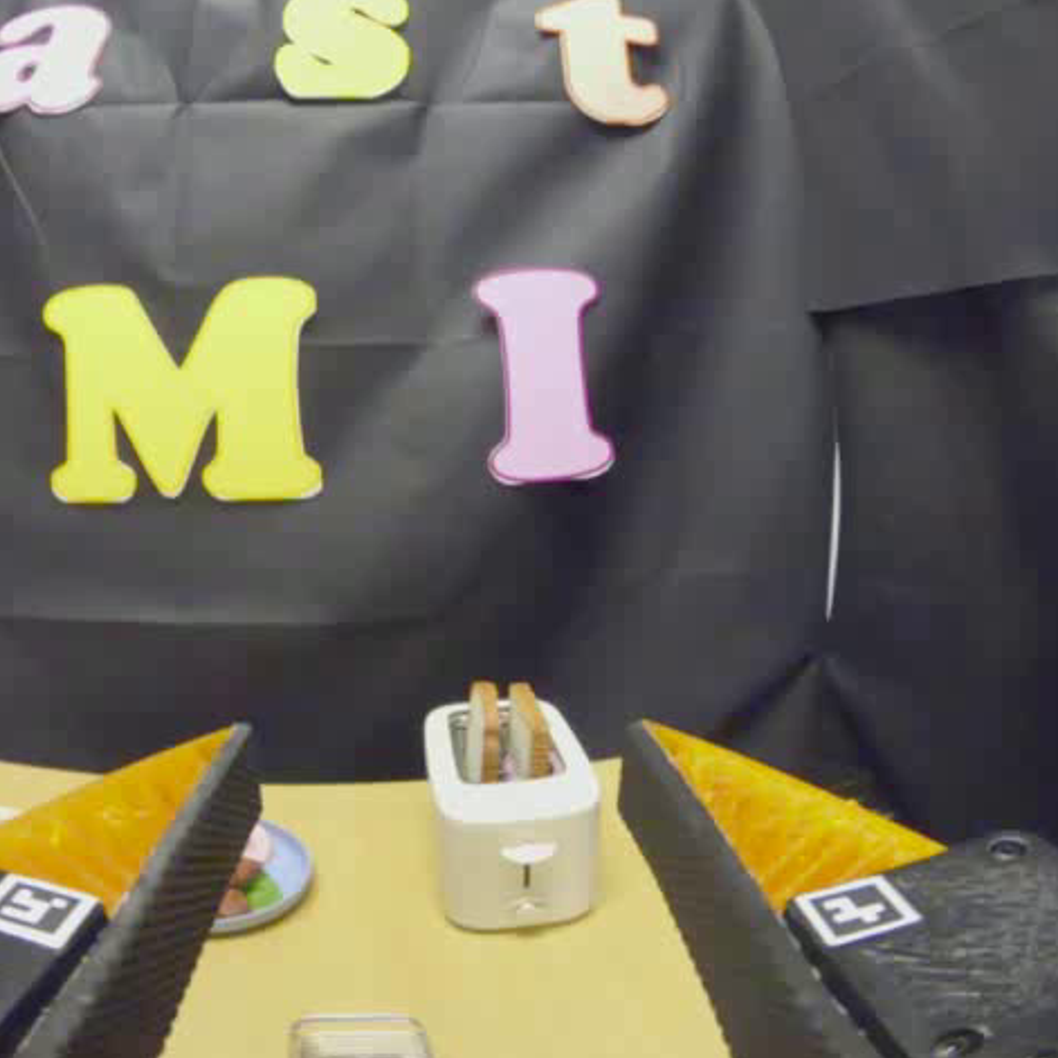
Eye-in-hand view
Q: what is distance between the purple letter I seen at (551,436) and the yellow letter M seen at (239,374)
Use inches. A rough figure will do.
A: ~16 in
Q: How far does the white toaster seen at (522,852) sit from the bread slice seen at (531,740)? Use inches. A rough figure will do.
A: ~4 in
